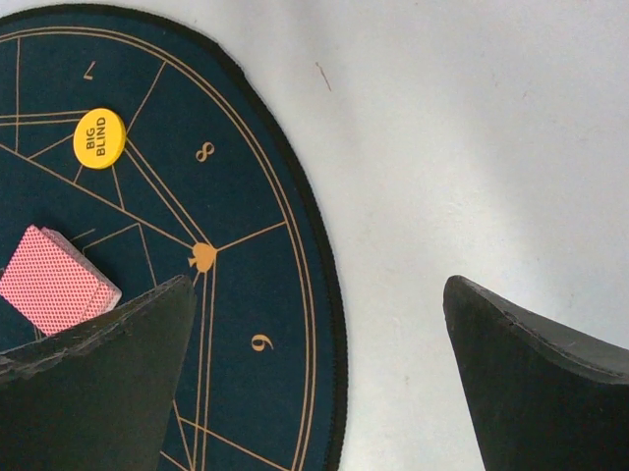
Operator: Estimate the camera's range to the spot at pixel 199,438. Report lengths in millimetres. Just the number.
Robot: 304
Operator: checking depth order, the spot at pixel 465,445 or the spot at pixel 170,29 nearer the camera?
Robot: spot at pixel 465,445
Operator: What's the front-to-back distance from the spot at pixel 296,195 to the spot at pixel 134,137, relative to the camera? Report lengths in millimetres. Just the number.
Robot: 45
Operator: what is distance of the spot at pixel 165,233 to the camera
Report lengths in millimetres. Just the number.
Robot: 327
